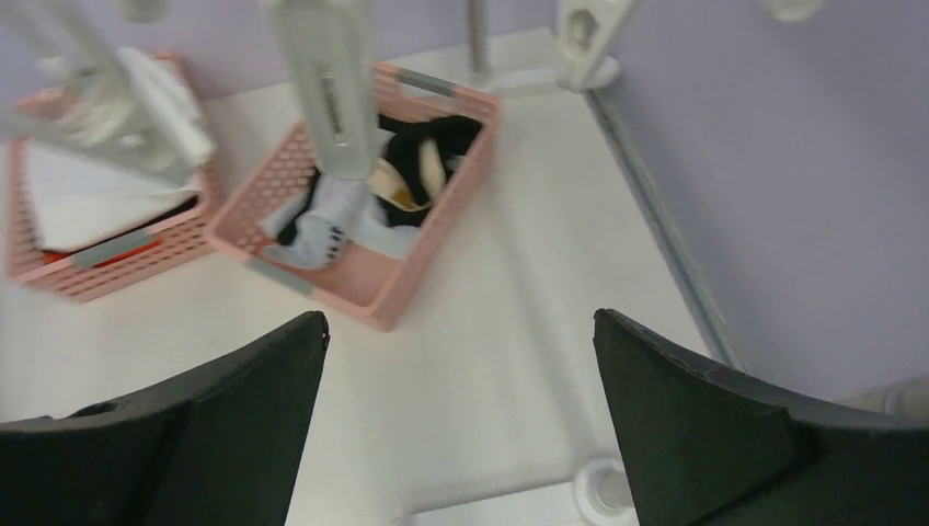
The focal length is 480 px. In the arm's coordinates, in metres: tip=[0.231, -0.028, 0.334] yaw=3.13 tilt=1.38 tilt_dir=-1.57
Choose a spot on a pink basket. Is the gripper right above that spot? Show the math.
Pink basket: pixel (369, 284)
Where the gripper would land: (489, 449)
Gap right in the picture: about -0.127 m
Gap up in the picture: about 0.172 m
Picture right, in the arm's axes = (cos(yaw), sin(yaw)) = (cos(3.13), sin(3.13)) = (-1.000, 0.012)
Picture up, in the arm's axes = (-sin(yaw), cos(yaw)) = (-0.012, -1.000)
Move = gap right * picture right + gap up * picture up = -0.127 * (-1.000, 0.012) + 0.172 * (-0.012, -1.000) = (0.125, -0.174) m
New position = tip + move = (0.231, -0.028) + (0.125, -0.174) = (0.356, -0.202) m
Length of the move = sqrt(0.125^2 + (-0.174)^2) = 0.214 m
Lined up (within 0.02 m)? 0.214 >= 0.02, so no
